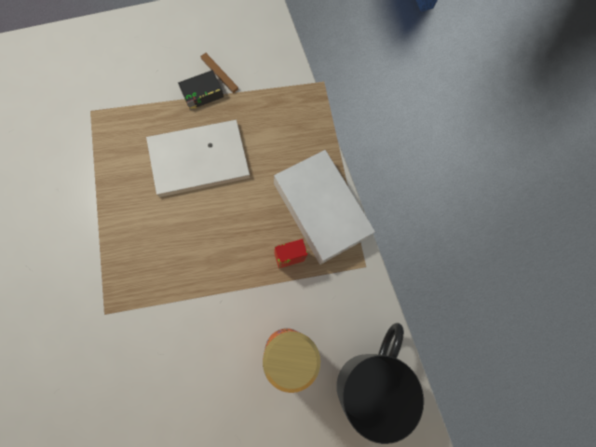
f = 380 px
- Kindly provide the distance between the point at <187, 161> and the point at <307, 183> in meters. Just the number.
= 0.164
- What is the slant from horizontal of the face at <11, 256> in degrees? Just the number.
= 0
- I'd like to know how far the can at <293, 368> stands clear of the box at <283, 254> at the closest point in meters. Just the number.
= 0.075
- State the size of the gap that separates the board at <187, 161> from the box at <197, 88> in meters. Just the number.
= 0.034
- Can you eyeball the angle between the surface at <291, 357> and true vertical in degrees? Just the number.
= 90
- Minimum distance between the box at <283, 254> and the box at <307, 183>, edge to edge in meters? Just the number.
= 0.012
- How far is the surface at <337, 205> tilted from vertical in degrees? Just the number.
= 90
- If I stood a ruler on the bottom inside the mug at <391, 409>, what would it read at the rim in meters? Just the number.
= 0.068
